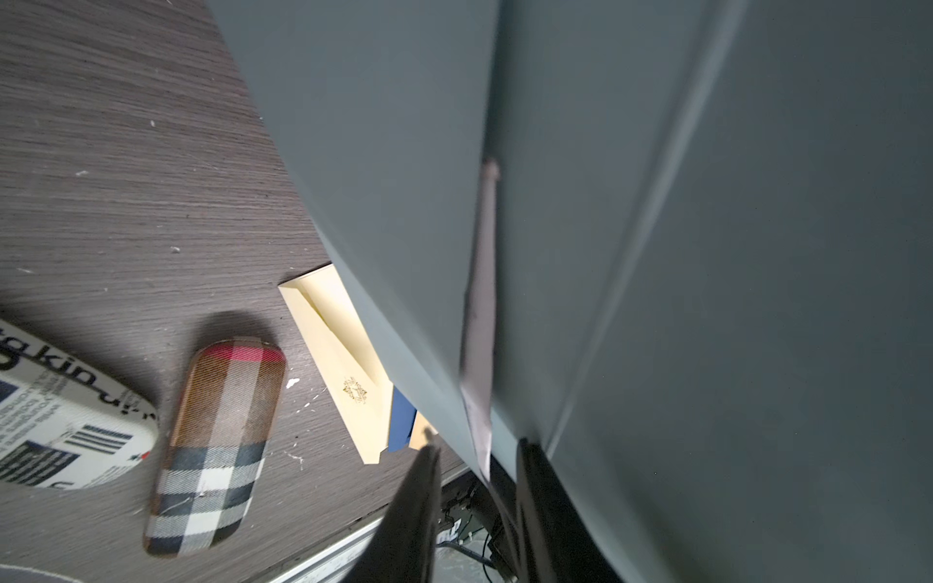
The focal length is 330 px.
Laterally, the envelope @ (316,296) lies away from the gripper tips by 0.134 m left.
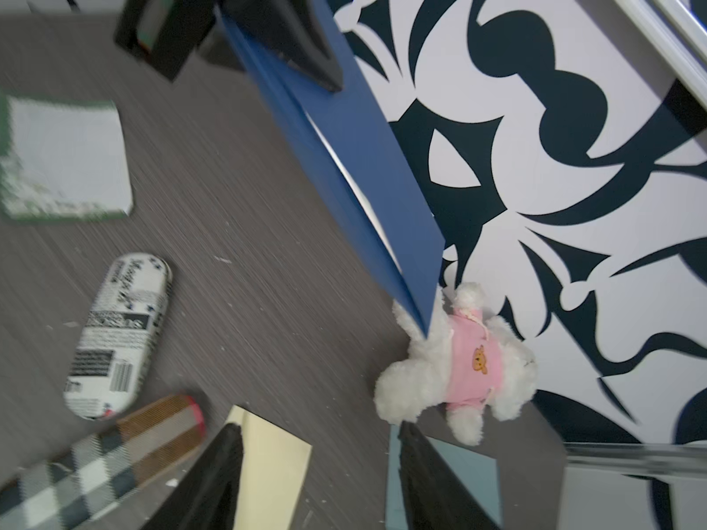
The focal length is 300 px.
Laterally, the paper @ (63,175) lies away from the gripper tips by 0.309 m left.
